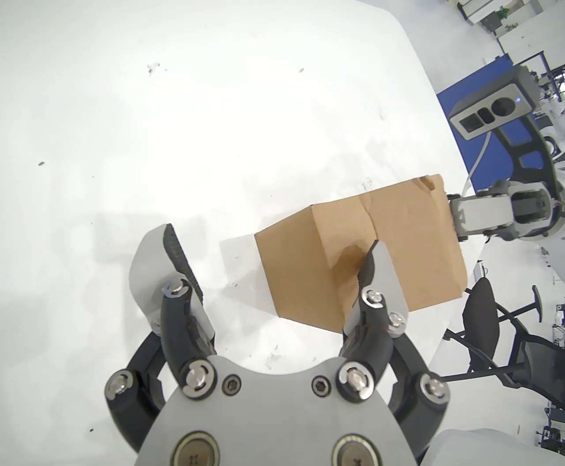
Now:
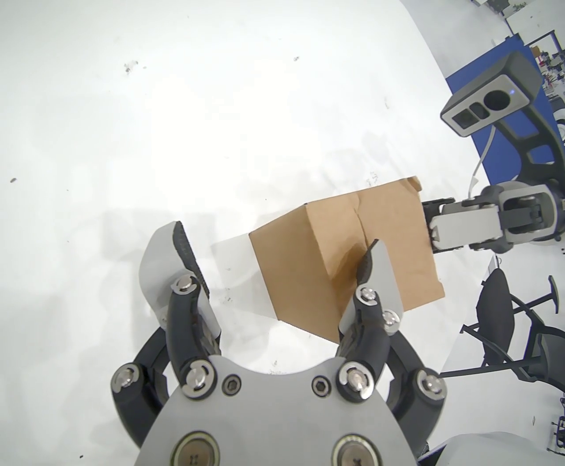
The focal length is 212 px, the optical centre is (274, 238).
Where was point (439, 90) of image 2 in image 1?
[432, 104]
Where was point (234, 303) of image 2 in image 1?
[239, 296]
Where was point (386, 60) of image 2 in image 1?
[384, 73]
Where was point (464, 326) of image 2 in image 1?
[450, 333]
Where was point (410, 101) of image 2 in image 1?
[405, 113]
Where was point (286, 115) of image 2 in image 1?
[291, 120]
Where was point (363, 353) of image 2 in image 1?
on the gripper
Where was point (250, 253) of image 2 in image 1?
[254, 249]
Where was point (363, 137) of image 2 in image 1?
[361, 145]
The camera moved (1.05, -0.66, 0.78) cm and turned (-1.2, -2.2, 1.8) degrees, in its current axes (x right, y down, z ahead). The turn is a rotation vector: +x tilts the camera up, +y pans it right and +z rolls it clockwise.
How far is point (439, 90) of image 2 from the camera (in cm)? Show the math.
Same point in image 1: (432, 104)
Lens distortion: too large to triangulate
Estimated depth ≈ 40.9 cm
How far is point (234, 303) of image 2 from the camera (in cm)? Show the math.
Same point in image 1: (239, 296)
Lens distortion: small
With the camera's turn undone = (239, 296) rotated by (1.2, 2.2, -1.8) degrees = (249, 292)
Shift in x = 249 - 234 = 15 px
Pixels from centre = 249 - 274 = -25 px
Depth = (focal length · move right - pixels from centre · move ahead) / shift = (212 · 1.05 - (-25) · 0.78) / 15 = (222.6 - (-19.5)) / 15 = 242.1 / 15 = 16.1 cm
